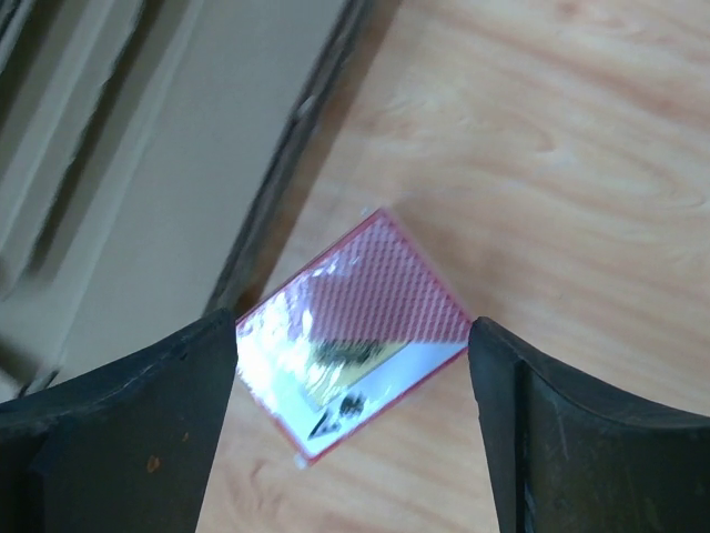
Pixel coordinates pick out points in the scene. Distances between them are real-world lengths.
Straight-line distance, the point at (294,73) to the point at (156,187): 3 in.
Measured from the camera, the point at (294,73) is 6 in away.
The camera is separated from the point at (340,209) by 8 in.
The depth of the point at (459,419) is 8 in.
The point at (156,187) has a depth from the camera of 7 in.
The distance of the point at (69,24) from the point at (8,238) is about 3 in.
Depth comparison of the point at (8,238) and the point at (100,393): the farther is the point at (8,238).
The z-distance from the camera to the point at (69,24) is 7 in.
